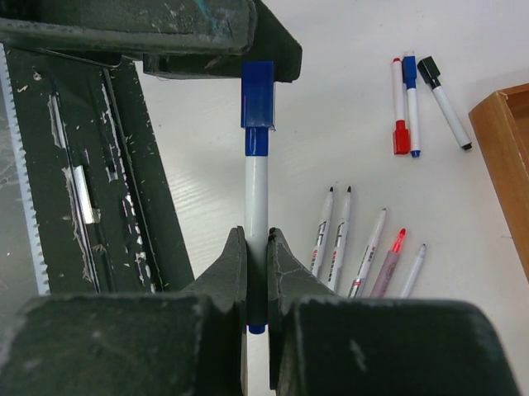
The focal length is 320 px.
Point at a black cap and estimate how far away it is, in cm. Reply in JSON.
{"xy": [426, 66], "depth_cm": 33.0}
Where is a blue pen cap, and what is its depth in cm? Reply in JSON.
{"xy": [258, 111], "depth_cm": 11.6}
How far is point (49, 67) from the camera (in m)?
0.393
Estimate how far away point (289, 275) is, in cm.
9.2
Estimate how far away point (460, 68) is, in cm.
33.6
